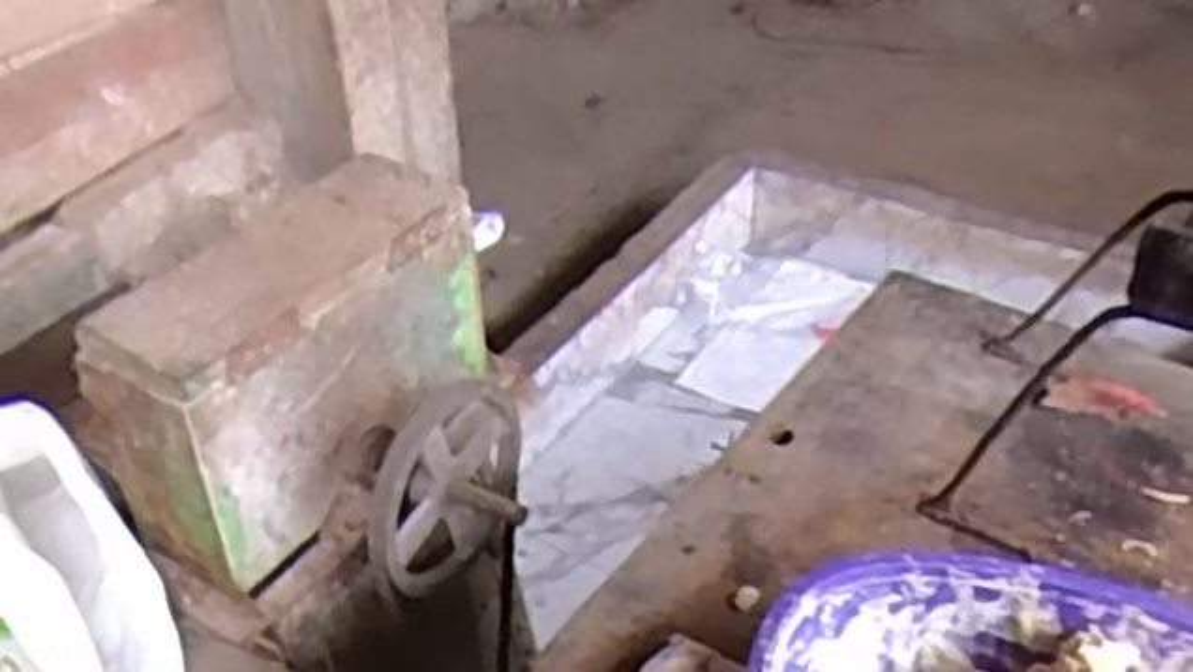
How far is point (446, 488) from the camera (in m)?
1.081
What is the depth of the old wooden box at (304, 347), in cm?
114.2
